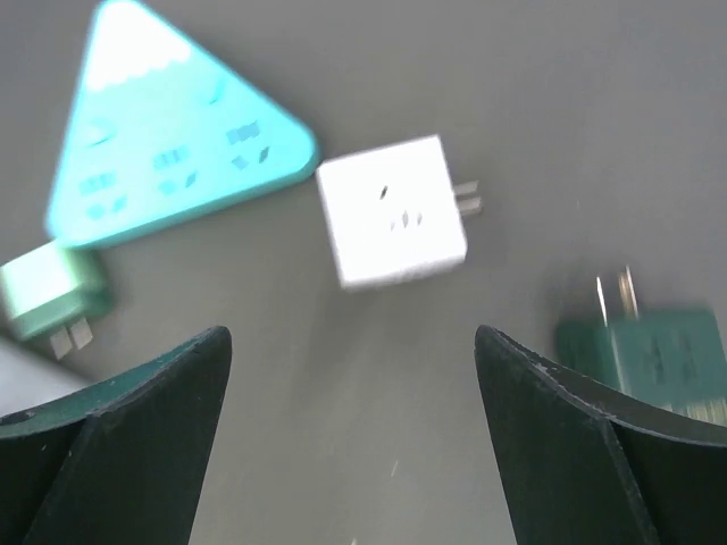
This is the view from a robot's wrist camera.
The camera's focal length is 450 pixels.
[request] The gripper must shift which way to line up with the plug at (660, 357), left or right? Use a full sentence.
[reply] From the hand's current position, the plug at (660, 357) is to the right.
